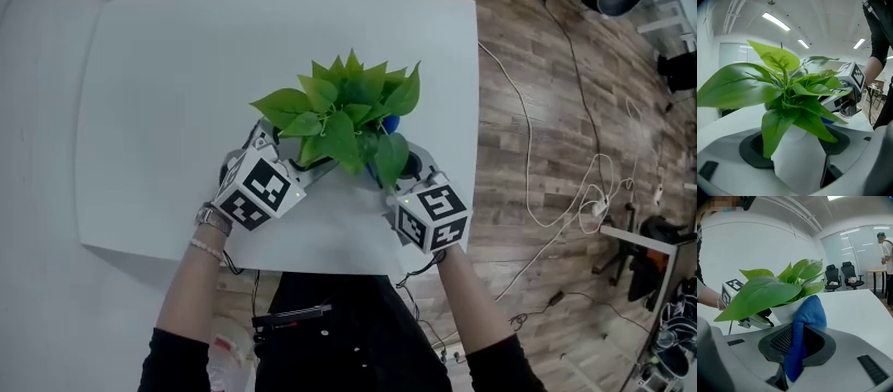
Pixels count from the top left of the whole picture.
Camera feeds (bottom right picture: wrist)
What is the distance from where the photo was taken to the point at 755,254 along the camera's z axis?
1.954 feet

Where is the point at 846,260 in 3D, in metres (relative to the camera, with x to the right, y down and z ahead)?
(1.778, -1.211, 1.408)

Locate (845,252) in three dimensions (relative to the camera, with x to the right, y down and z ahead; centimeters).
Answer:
(171.7, -147.3, 132.4)

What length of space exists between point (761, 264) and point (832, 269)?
7.133 ft

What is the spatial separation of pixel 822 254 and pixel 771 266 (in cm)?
214.2

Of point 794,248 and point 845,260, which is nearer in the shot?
point 794,248

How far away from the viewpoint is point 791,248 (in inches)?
39.99

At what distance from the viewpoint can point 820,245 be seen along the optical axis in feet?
5.825

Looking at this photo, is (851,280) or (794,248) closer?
(794,248)

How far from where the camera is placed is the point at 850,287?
1.510 meters

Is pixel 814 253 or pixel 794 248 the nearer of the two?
pixel 794 248

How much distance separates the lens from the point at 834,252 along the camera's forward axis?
5.189 feet

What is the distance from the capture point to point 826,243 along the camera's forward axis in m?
1.603

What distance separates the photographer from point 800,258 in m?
1.166

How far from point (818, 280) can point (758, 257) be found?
165.5cm

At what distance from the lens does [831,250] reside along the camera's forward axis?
5.327 ft

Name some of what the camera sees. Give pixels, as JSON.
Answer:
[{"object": "soft blue cloth", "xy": [808, 311]}]

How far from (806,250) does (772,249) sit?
3.295ft
